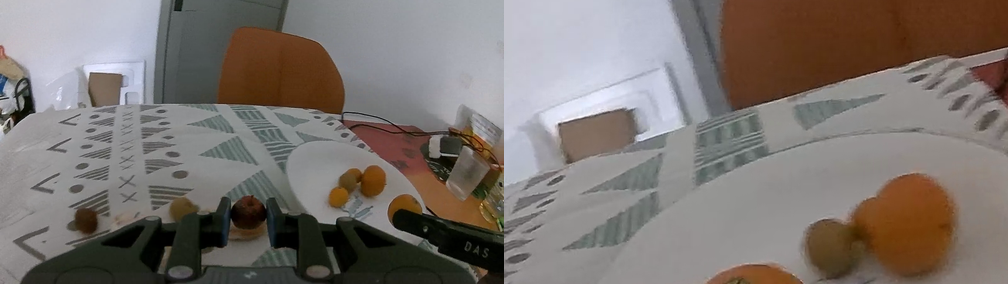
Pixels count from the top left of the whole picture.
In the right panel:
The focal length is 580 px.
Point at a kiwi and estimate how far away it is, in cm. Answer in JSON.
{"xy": [833, 249], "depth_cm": 25.6}
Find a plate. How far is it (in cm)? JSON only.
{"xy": [988, 175], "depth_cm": 24.6}
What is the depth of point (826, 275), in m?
0.263
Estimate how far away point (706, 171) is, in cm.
41.6
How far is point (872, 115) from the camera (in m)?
0.416
